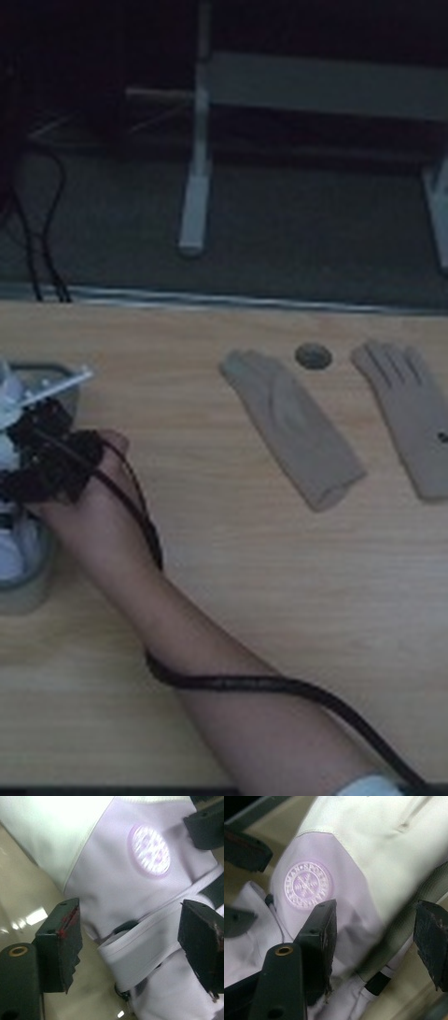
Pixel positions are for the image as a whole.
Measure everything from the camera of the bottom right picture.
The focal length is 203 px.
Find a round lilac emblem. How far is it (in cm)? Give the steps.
Location: (306, 885)
Edges: (286, 896), (326, 873)
Size in pixels = sqrt((326 - 286)**2 + (896 - 873)**2) = 46 px
Actual size ~ 2.5 cm
Distance from the camera = focal length * actual size / size in pixels = 203 * 2.5 / 46 = 11.0 cm
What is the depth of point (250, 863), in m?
0.146
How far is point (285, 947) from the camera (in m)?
0.067
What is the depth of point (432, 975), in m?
0.081
